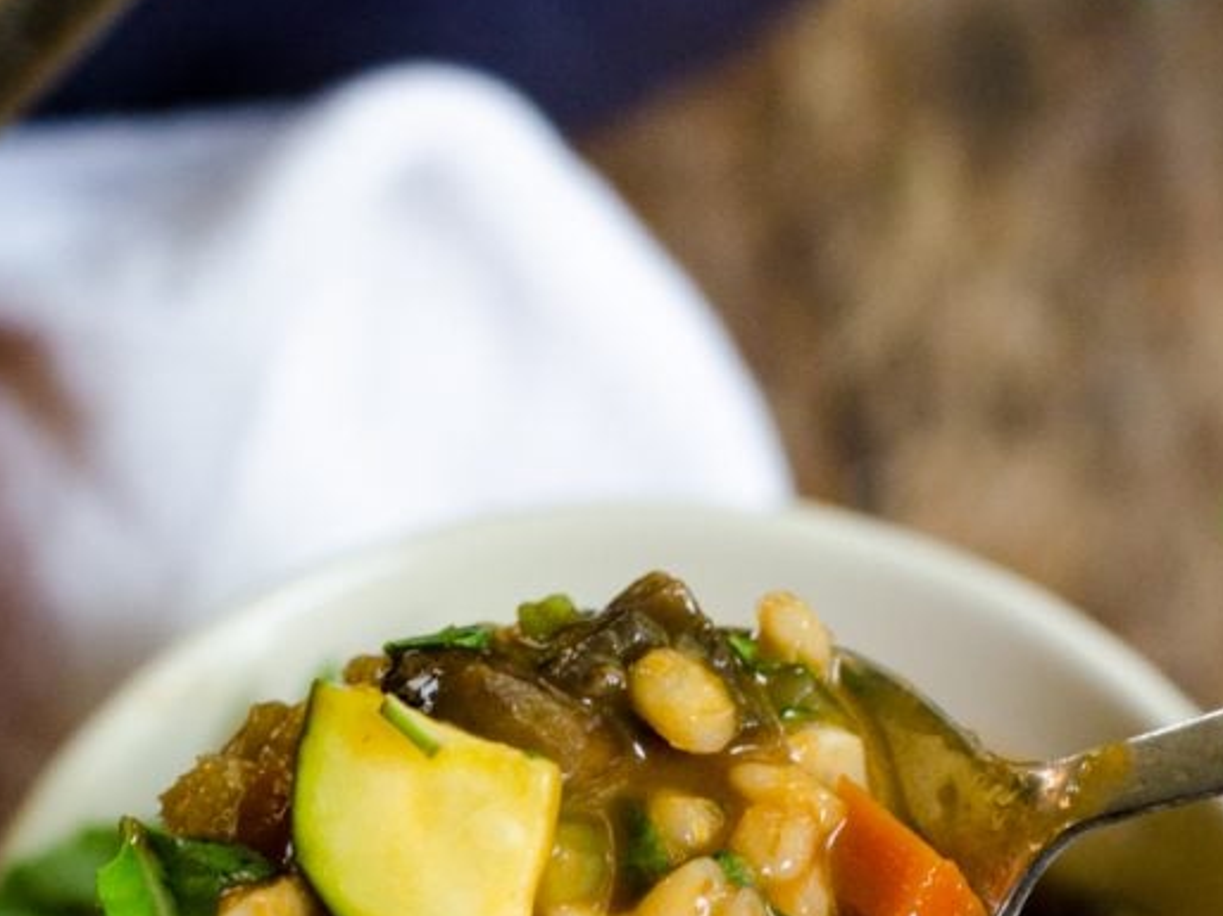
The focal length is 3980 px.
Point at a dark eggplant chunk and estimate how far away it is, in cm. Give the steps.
Location: (507, 707)
Opposite edges: (393, 660), (626, 753)
Apparent size = √((626 − 393)² + (753 − 660)²) = 251 px
Actual size ≈ 1.9 cm
Distance = focal length × actual size / apparent size = 3980 × 1.9 / 251 = 30.1 cm
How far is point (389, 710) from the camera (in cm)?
29.0
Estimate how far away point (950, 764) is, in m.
0.312
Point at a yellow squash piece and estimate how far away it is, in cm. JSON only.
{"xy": [424, 845], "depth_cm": 28.8}
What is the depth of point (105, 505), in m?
0.419
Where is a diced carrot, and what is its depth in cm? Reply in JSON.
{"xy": [905, 893], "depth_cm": 30.4}
